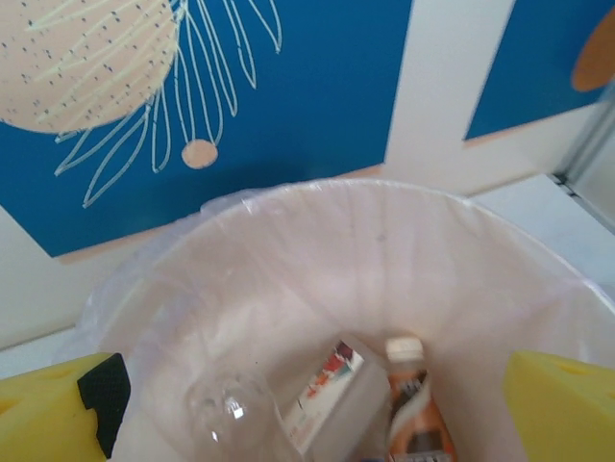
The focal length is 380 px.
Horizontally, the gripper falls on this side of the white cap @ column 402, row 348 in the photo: left
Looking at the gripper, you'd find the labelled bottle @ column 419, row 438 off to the right in this shot.
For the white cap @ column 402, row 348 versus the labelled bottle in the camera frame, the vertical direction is up.
